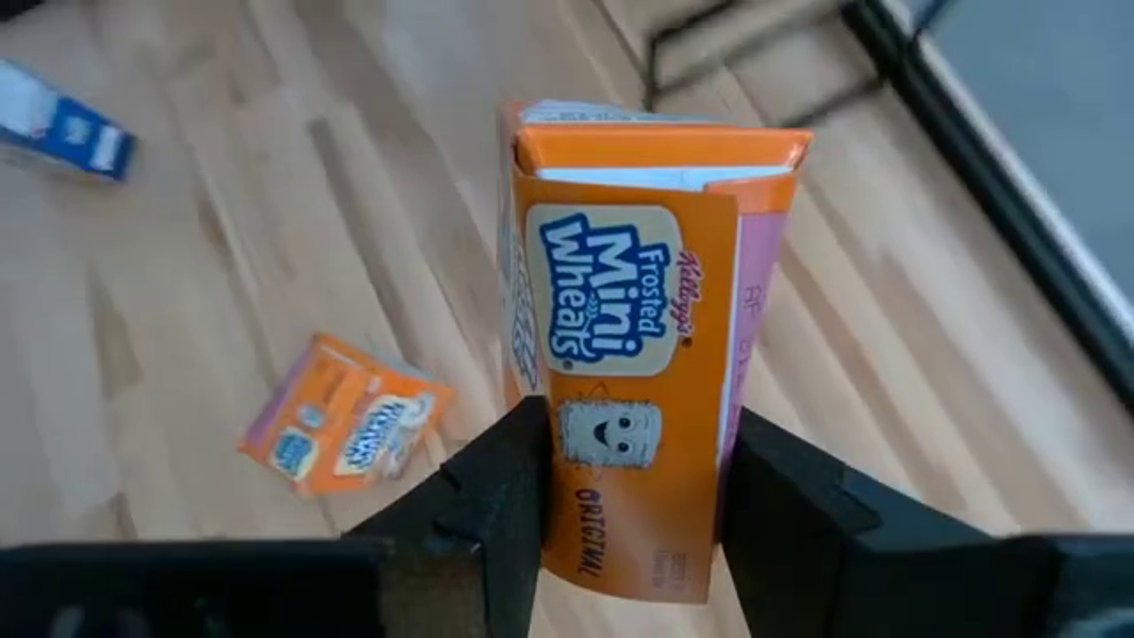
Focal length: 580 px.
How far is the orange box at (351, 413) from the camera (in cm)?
27.5
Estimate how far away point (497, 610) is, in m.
0.07
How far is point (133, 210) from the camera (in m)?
0.45
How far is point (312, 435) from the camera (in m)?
0.28
